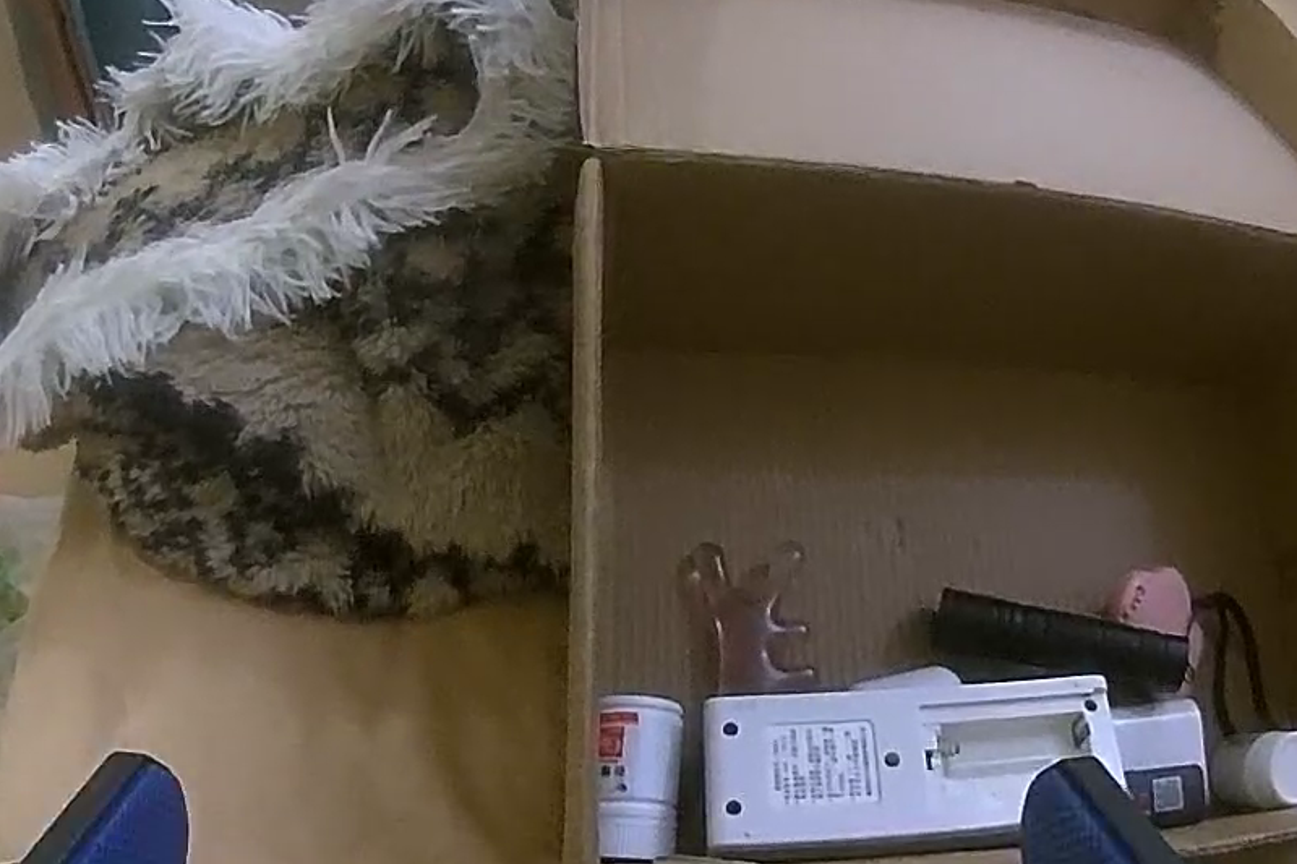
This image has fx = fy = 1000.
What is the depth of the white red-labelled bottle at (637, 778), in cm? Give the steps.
Real size: about 4.7 cm
Edges: (637, 696), (637, 863)
Size in the image = 863 - 696 = 167 px
Depth = focal length * real size / size in the image = 1000 * 4.7 / 167 = 28.1 cm
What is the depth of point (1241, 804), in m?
0.264
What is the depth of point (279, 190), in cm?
31.3
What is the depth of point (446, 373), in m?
0.306
